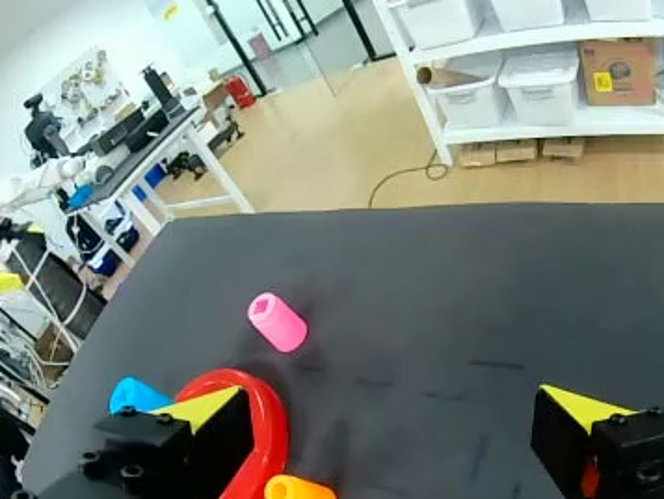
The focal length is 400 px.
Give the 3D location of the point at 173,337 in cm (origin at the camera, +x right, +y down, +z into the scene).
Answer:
(-23.5, 12.5, 53.4)

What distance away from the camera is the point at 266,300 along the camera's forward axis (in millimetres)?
384

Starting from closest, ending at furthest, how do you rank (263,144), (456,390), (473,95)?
(456,390) < (473,95) < (263,144)

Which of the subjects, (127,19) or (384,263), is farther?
(127,19)

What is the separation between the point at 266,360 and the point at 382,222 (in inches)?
8.23

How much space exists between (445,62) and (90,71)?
422.9cm

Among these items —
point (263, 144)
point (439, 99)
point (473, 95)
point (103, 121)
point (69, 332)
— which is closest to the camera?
point (473, 95)

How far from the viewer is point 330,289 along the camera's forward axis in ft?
1.43

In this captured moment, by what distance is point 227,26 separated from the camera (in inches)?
155.35

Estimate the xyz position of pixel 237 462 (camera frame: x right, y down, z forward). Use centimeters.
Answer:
(-2.9, 5.9, 9.8)

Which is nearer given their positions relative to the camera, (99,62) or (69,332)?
(69,332)

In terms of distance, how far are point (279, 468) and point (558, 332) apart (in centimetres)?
25.9

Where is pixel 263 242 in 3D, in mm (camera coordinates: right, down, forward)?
(-102, -10, 579)

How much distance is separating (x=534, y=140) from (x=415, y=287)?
4.415 feet

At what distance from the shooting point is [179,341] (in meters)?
0.52

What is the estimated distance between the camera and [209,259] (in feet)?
2.08

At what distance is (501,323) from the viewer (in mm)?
298

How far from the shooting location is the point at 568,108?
1.17m

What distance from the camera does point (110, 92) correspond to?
3849 millimetres

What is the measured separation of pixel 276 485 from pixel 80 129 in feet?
14.88

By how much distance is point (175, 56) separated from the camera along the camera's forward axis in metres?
4.54

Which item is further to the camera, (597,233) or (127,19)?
(127,19)

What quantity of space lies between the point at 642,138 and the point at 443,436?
5.331 feet
